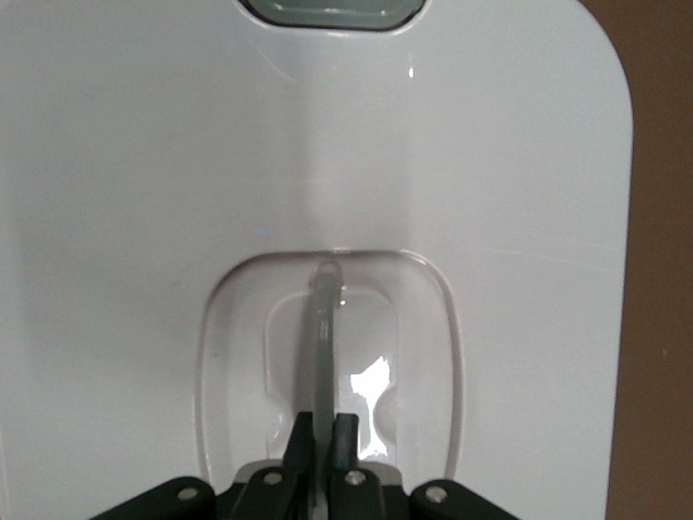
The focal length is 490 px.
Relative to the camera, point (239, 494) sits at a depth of 11 cm.
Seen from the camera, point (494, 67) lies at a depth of 18 cm.
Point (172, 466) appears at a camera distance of 18 cm.
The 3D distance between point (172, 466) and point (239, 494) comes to 9 cm.
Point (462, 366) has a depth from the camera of 19 cm.
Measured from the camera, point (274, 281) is 18 cm away.
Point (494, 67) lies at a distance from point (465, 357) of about 11 cm.
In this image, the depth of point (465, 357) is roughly 19 cm.
